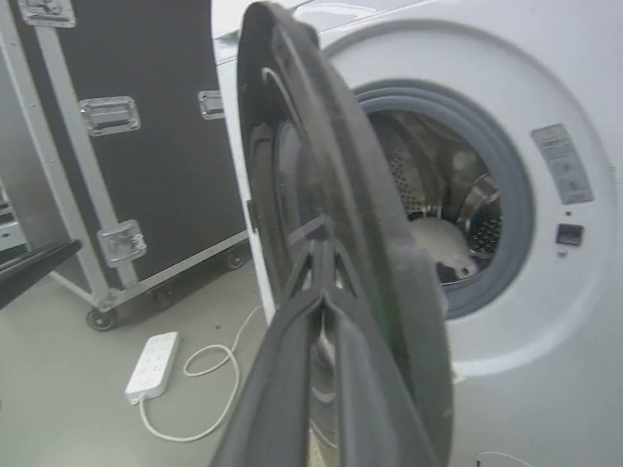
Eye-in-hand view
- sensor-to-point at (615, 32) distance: 9.3 inches.
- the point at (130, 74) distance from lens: 38.5 inches.
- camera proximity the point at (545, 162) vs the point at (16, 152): The point at (545, 162).
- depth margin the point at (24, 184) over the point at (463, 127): 26.3 inches.
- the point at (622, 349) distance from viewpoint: 12.2 inches.
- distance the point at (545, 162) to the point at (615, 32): 4.6 inches.
